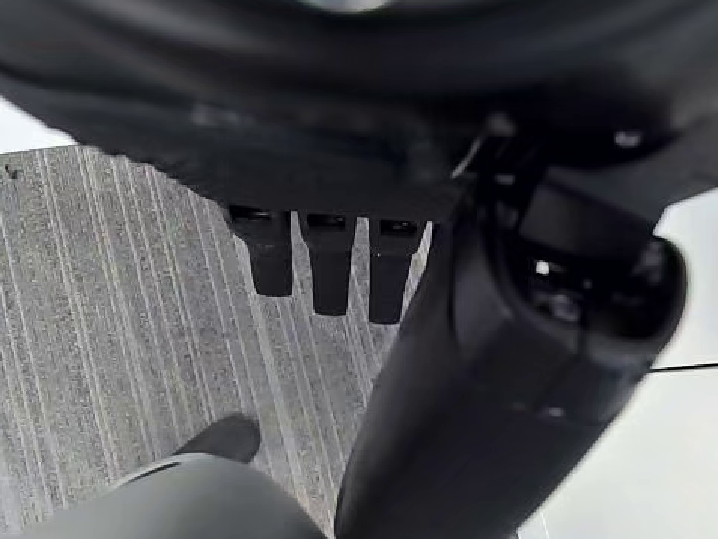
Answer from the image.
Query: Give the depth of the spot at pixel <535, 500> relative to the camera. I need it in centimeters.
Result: 7.2 cm.
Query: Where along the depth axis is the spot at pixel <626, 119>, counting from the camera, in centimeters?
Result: 5.2 cm.
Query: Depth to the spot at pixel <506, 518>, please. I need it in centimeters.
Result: 7.6 cm.
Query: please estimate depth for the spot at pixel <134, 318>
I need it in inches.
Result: 23.0 in.
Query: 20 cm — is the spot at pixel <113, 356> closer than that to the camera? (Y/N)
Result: N.
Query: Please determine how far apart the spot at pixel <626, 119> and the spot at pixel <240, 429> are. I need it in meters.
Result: 0.575 m.
